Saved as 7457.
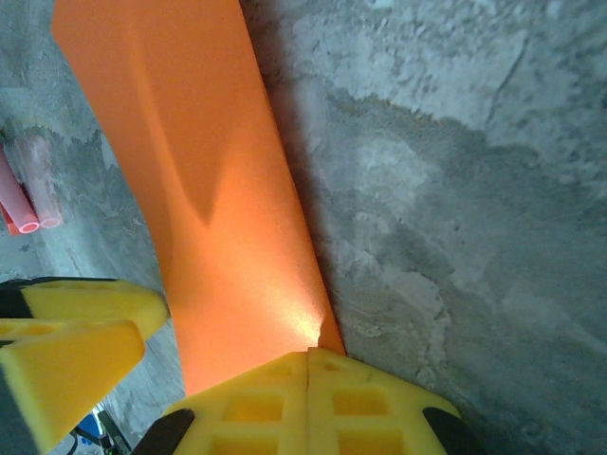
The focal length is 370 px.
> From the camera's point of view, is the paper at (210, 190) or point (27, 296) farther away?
point (27, 296)
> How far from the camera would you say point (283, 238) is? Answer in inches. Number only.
3.4
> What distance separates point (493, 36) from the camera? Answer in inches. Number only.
1.8
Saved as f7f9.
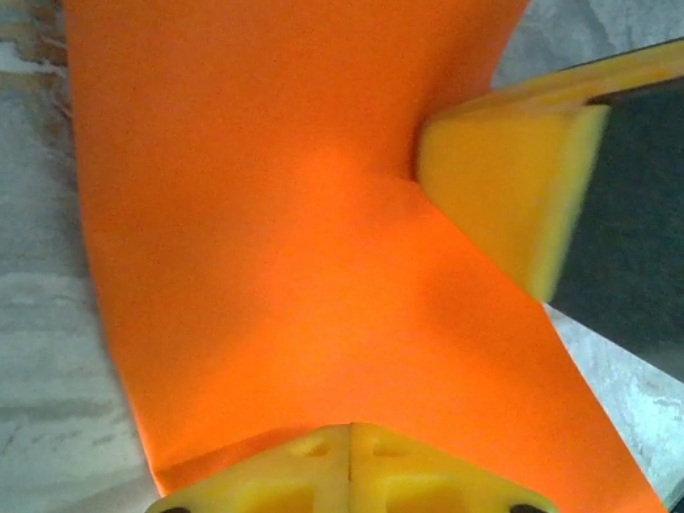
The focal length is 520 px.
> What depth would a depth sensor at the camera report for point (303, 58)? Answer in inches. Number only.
3.4
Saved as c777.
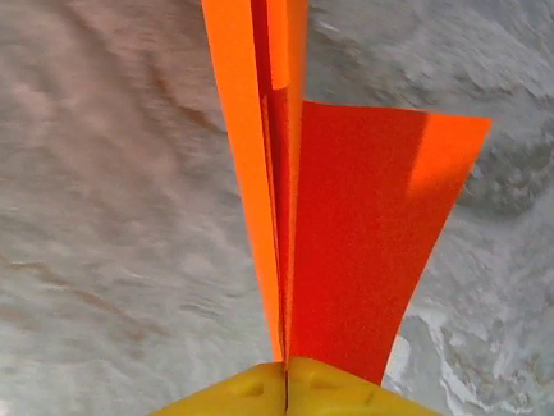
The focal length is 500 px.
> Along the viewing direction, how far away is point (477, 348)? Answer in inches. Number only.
11.6
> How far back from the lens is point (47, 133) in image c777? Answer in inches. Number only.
6.1
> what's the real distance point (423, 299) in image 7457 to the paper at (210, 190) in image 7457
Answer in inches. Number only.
2.7
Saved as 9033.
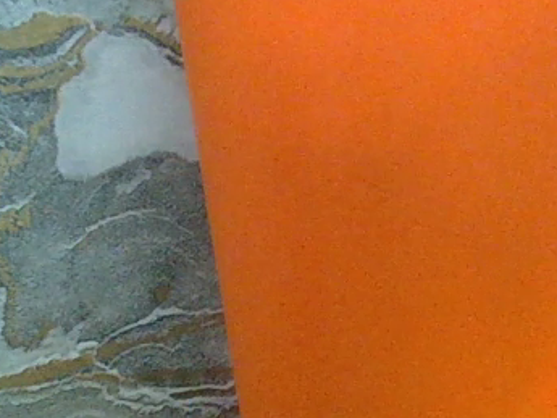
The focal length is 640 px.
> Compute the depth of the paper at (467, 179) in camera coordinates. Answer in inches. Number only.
3.5
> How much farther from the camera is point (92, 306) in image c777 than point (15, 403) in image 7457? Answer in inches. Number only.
2.6
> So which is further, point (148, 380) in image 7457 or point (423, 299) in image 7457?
point (148, 380) in image 7457
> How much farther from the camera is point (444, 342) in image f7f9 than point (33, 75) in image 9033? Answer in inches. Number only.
2.0
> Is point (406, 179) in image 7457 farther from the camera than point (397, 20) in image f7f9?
No
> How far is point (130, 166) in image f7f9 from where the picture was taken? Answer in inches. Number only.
2.9
